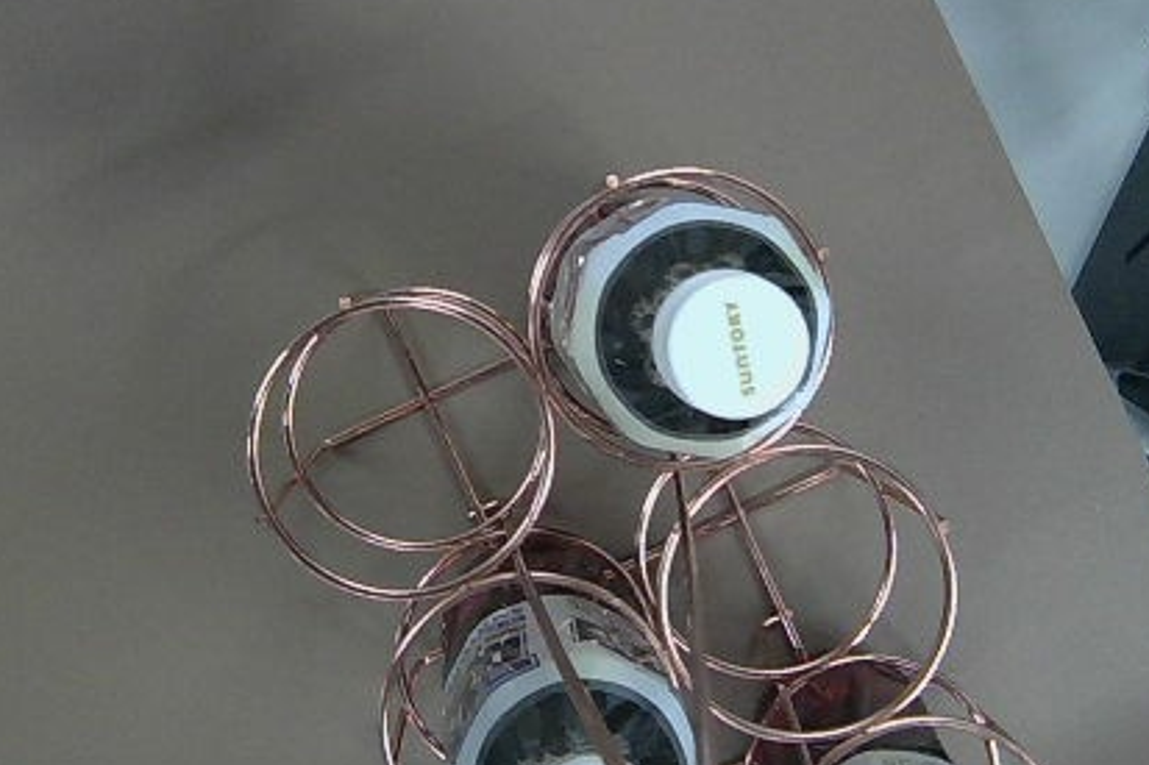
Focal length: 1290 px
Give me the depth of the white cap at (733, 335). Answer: approx. 0.308 metres
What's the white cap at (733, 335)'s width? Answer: approx. 0.037 metres
